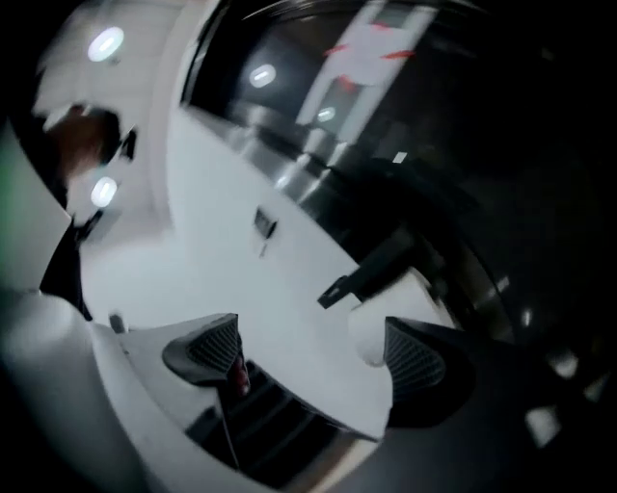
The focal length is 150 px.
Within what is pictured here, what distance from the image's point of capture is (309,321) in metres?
0.470

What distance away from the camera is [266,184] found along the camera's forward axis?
405 mm

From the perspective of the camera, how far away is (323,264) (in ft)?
1.180

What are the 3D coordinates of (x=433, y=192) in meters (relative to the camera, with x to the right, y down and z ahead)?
(0.329, -0.142, 0.304)

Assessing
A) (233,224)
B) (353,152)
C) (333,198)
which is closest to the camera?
(333,198)

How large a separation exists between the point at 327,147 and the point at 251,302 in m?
0.773

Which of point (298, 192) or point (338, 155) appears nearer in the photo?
point (298, 192)

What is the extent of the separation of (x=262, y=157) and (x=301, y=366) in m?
0.911

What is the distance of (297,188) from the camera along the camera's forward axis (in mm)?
294

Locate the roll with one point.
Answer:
(368, 329)

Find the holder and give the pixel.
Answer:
(381, 263)

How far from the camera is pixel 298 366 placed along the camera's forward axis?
0.652 meters

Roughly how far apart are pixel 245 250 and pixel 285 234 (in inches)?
10.44

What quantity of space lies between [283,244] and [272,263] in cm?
10.6

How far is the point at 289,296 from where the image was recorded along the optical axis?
1.618ft

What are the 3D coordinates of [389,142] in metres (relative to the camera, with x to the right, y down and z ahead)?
(0.230, -0.294, 0.333)

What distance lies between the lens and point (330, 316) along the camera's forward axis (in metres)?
0.408

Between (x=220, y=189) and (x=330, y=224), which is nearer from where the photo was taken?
(x=330, y=224)

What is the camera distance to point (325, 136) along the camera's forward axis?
1.411 ft
